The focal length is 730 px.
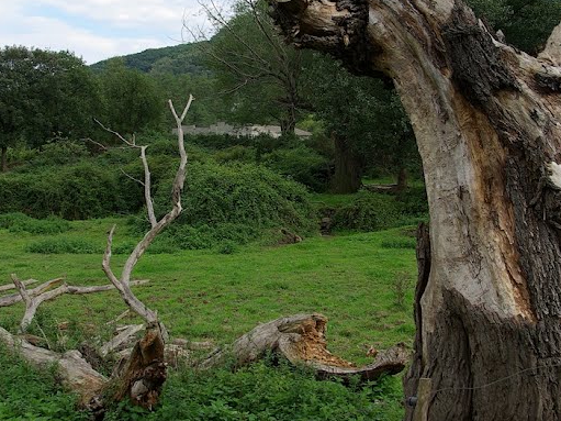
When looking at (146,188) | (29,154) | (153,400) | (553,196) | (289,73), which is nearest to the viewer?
(553,196)

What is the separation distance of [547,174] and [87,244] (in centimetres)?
1406

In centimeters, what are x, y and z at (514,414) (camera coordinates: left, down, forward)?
(-158, 137, 508)

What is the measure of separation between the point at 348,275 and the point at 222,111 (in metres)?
21.0

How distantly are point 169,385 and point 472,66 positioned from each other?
3.67 m

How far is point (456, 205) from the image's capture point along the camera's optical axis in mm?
5278

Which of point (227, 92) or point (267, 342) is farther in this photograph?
point (227, 92)

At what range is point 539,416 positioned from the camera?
505 cm

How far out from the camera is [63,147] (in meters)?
33.0

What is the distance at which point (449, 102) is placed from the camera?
5.28m

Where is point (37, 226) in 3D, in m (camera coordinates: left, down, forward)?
(7.00, 0.47, 20.91)

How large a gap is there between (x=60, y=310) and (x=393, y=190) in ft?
51.8

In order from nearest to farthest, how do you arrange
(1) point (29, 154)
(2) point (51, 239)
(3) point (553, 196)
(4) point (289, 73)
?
(3) point (553, 196) → (2) point (51, 239) → (4) point (289, 73) → (1) point (29, 154)

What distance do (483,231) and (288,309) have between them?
5.94m

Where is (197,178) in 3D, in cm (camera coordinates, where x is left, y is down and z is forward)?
(226, -87, 1962)

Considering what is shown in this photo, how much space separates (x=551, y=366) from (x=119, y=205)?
21250 millimetres

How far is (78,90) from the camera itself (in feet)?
120

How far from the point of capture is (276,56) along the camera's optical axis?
2490 cm

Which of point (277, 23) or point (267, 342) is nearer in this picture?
point (277, 23)

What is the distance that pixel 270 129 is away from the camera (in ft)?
120

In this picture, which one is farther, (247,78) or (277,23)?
(247,78)

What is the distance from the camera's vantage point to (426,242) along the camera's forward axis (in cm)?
557

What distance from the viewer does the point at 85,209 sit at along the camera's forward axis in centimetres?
2443
